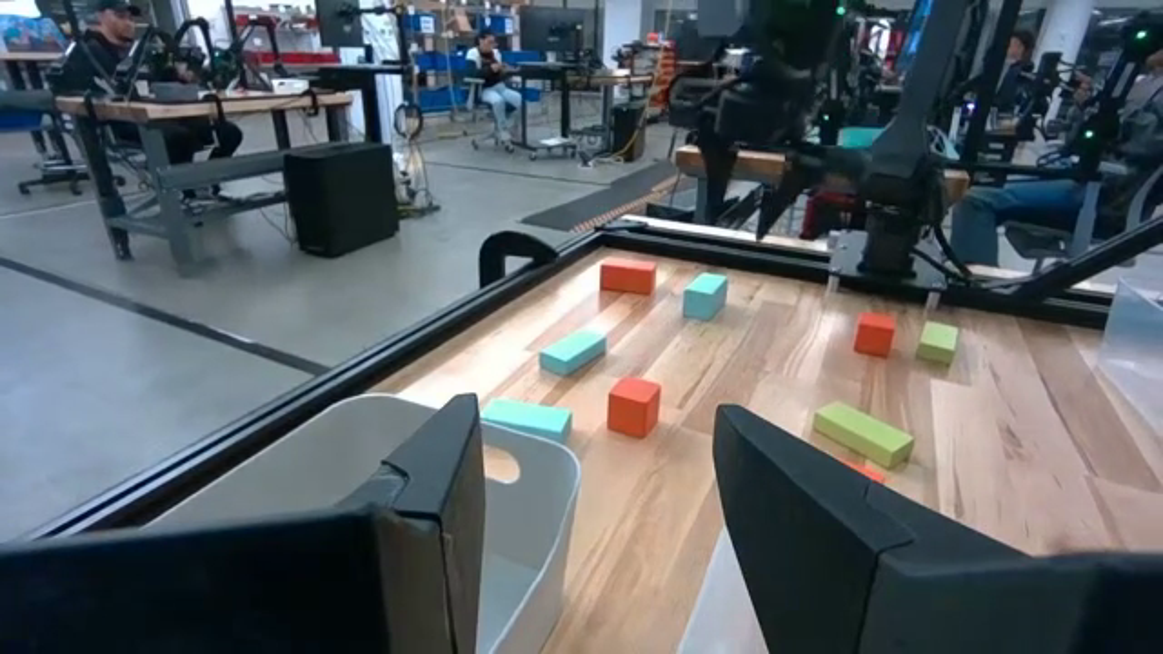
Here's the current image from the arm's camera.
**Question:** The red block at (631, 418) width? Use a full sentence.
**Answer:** The true width of the red block at (631, 418) is 1.4 inches.

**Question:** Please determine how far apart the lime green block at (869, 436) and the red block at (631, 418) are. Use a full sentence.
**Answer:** A straight line from the lime green block at (869, 436) to the red block at (631, 418) would be 6.5 inches long.

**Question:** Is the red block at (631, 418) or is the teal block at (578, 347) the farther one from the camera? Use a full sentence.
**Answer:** Of the red block at (631, 418) and the teal block at (578, 347), the more remote from the camera is the teal block.

